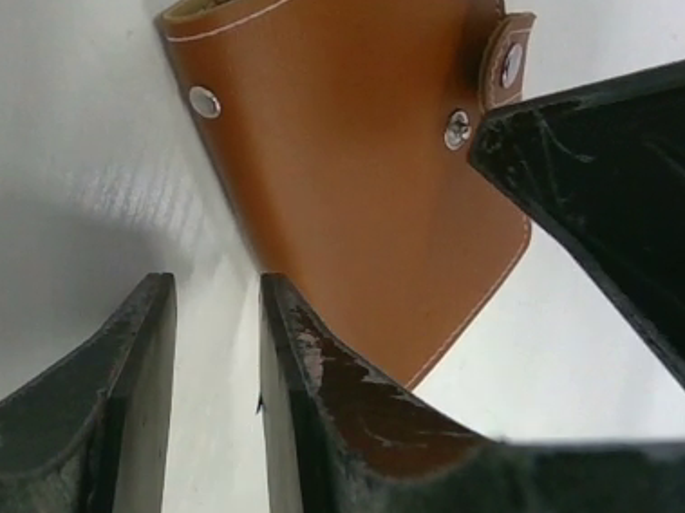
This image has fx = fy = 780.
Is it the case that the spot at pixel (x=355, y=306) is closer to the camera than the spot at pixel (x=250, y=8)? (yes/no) no
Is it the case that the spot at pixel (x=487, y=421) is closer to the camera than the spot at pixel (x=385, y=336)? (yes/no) no
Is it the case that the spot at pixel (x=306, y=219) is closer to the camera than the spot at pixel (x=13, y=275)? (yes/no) no
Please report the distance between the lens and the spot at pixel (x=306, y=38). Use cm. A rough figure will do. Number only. 14
